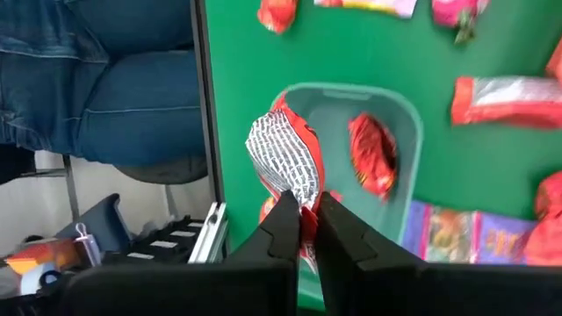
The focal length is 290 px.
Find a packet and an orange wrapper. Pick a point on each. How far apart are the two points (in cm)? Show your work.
Packet: pixel (515, 100), depth: about 18.0 cm
Orange wrapper: pixel (373, 144), depth: about 21.6 cm
Difference in the image plane: about 8.3 cm
Depth difference = 21.6 - 18.0 = 3.6 cm
Total distance = sqrt(difference in the image plane^2 + depth difference^2) = sqrt(8.3^2 + 3.6^2) = 9.0 cm
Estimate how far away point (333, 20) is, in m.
0.240
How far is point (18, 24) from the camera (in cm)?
42.6
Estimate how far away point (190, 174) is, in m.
0.592
